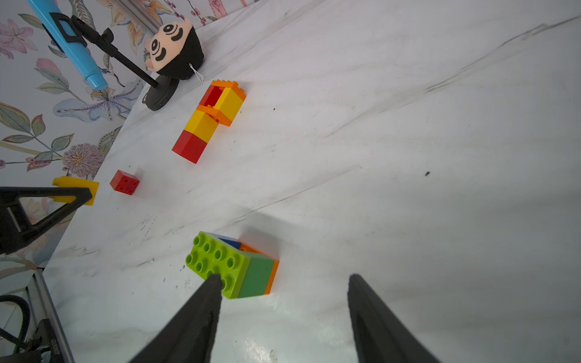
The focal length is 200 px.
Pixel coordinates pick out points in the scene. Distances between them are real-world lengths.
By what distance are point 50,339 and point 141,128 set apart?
1.375ft

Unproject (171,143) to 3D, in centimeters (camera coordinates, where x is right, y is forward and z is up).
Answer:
(-22.8, 41.5, 5.8)

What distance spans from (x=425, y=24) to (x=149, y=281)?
0.471m

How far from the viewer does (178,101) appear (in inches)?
18.50

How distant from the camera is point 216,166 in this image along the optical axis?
1.041ft

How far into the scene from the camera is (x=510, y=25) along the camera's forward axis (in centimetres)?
18.3

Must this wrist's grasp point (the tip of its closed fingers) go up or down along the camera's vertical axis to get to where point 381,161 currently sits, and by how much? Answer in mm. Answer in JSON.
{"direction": "up", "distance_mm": 62}

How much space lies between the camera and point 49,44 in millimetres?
523

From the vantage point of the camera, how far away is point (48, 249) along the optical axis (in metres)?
0.550

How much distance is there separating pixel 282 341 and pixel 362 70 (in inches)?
11.13

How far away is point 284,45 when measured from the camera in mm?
344

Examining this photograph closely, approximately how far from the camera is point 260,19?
1.369ft

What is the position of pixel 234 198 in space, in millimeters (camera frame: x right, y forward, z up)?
(-67, 274, -31)

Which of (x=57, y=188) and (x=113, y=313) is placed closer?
(x=57, y=188)

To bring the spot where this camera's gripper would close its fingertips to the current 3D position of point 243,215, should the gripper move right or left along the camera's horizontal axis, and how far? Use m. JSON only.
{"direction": "left", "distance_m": 0.052}

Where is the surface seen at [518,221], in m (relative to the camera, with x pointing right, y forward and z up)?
(0.159, 0.137, -0.030)

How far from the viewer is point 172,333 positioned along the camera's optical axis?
6.5 centimetres

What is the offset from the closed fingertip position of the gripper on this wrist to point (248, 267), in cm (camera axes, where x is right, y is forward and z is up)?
(-3.0, 7.5, -2.3)

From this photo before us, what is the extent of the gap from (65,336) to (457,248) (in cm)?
58.9

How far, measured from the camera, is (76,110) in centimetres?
57.1

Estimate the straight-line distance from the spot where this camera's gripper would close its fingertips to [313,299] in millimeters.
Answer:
106

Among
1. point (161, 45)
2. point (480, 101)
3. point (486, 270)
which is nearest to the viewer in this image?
point (486, 270)

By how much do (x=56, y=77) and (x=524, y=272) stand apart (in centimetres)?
90.8

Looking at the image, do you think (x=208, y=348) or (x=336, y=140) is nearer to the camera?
(x=208, y=348)

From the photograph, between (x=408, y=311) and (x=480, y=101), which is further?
(x=480, y=101)

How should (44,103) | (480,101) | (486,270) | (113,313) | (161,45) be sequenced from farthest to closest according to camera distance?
1. (44,103)
2. (161,45)
3. (113,313)
4. (480,101)
5. (486,270)

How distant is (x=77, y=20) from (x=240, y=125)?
0.390 meters
